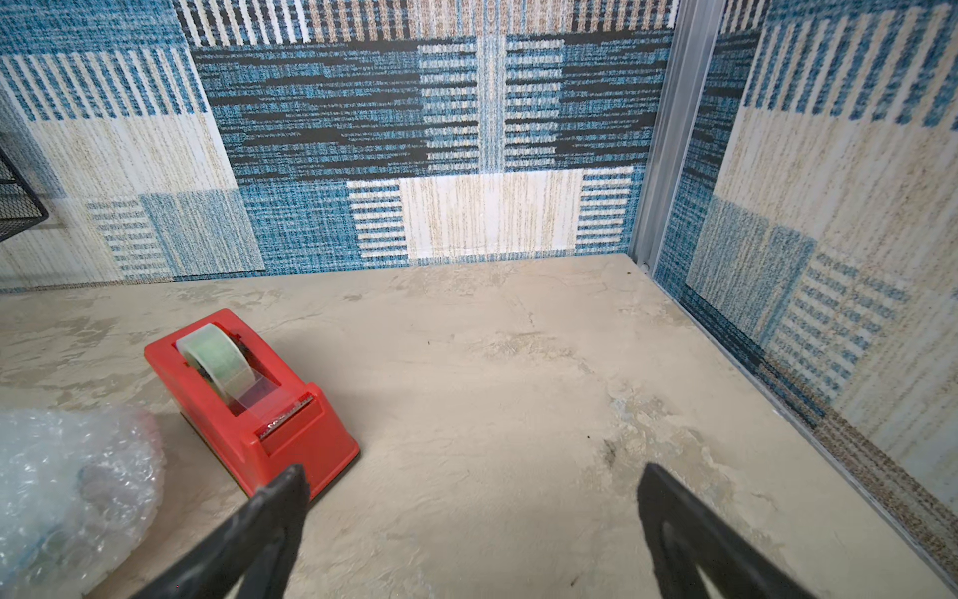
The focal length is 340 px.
gripper advance needed to reach the red tape dispenser at column 248, row 405 (inches) ... 3.7
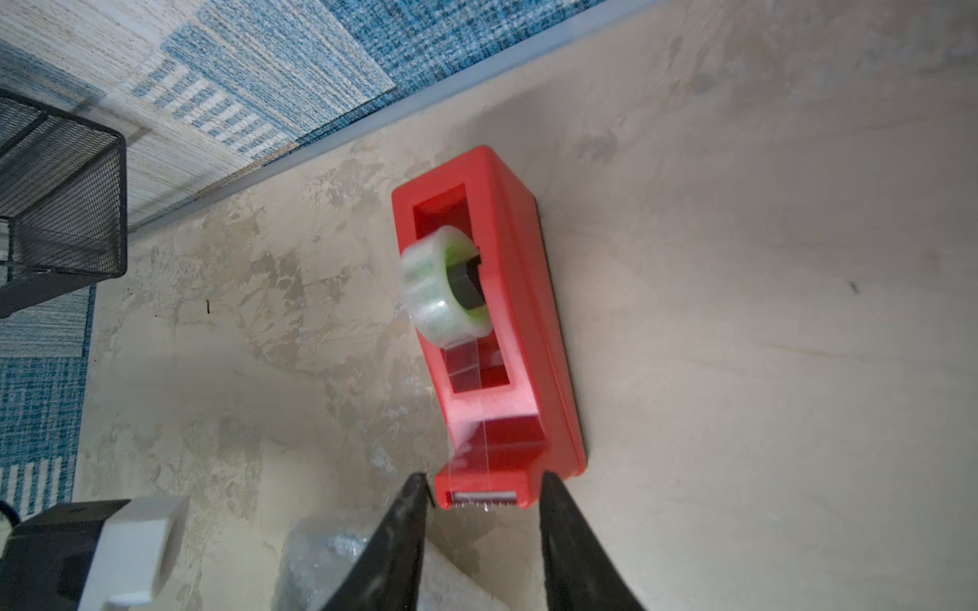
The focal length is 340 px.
gripper advance needed to reach the cutter (inches) ... 1.1
